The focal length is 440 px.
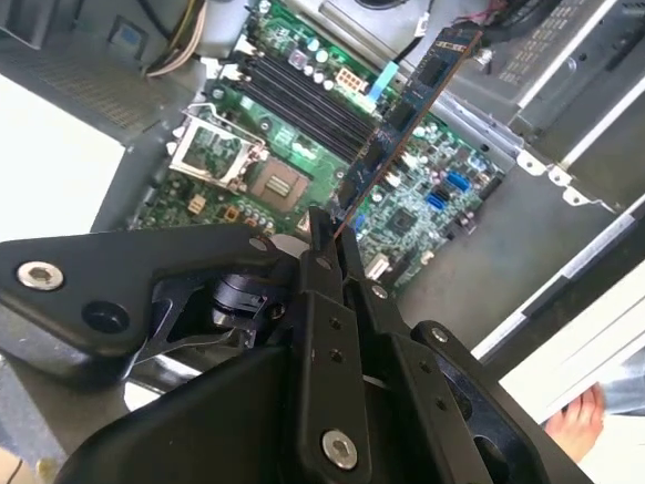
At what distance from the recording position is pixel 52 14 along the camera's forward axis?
7.57 inches

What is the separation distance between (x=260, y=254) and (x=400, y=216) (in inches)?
11.80

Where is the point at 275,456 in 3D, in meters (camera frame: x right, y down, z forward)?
(-0.007, 0.032, 0.065)

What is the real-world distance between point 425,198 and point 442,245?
52mm

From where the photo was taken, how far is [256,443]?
6.5 centimetres

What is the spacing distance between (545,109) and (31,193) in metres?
0.37

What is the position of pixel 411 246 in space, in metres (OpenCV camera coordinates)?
(0.083, 0.004, 0.410)

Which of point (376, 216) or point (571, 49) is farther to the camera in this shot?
point (376, 216)

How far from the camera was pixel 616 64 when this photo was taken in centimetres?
33.4

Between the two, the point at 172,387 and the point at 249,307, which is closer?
the point at 249,307

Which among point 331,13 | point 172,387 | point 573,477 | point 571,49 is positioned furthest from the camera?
point 331,13

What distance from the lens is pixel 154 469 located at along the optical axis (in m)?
0.05

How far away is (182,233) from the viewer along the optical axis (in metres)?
0.10

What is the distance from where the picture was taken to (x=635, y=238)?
0.23 meters

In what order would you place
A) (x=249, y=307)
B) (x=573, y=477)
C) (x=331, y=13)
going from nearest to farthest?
(x=573, y=477), (x=249, y=307), (x=331, y=13)

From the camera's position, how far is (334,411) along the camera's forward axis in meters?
0.07

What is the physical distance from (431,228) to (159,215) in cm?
24.7

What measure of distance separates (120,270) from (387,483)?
59 millimetres

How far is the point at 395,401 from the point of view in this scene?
84 millimetres

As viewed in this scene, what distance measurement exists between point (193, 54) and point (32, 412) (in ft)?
1.06

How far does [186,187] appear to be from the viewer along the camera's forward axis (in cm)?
37.9

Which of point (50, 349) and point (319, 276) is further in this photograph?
point (319, 276)

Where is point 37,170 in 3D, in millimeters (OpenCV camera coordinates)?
(-149, -38, 223)
